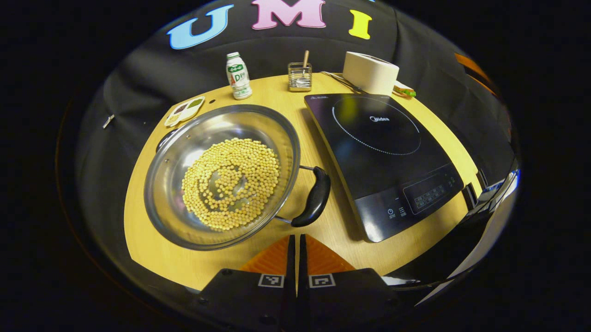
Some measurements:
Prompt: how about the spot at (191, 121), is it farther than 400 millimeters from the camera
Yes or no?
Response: No

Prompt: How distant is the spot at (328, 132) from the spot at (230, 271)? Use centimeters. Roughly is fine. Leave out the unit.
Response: 24

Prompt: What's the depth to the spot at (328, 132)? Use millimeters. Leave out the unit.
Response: 235

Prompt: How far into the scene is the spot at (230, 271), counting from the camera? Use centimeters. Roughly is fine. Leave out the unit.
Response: 6

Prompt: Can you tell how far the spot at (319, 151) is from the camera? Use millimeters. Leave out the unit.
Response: 275

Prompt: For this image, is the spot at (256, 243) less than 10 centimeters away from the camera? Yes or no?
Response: No

